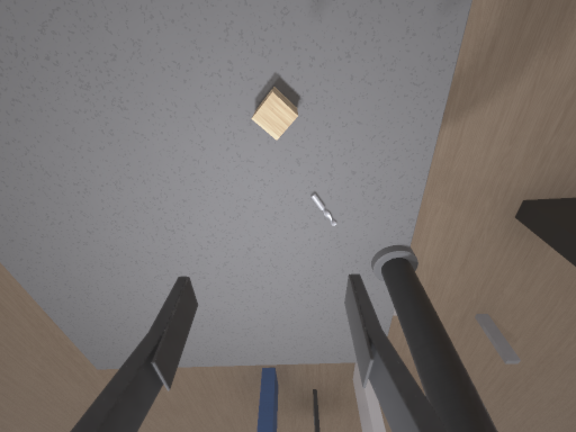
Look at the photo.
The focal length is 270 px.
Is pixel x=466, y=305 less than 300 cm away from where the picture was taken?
yes
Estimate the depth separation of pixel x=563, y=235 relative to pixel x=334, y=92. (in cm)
95.0 cm more distance.
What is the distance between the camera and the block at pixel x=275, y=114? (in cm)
Roughly 35.4 cm from the viewpoint.
